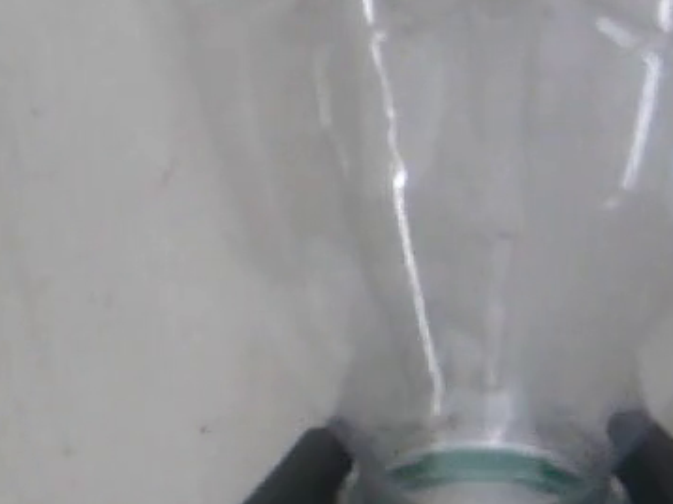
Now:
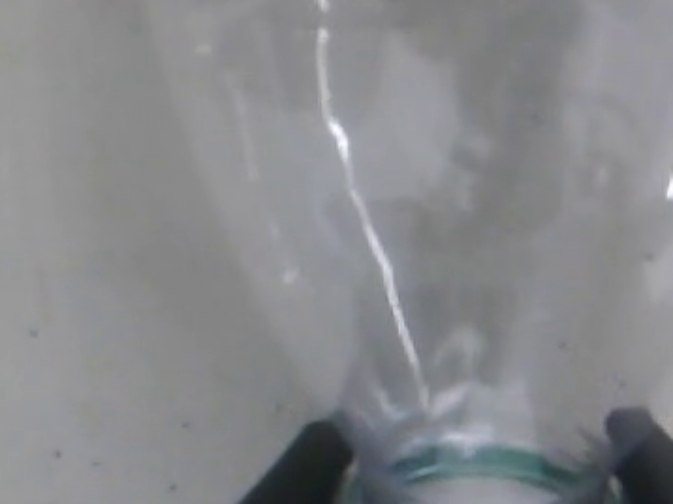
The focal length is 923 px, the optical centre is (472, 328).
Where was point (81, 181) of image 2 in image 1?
hidden
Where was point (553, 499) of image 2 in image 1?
moved
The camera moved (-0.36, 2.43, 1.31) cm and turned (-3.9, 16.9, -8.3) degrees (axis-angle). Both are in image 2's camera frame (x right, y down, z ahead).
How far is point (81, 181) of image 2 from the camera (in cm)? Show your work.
Match in image 1: hidden, so can't triangulate
Depth by eye ≈ 11.4 cm
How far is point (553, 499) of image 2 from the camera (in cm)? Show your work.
Match in image 1: it moved, so can't triangulate
Depth by eye ≈ 10.4 cm
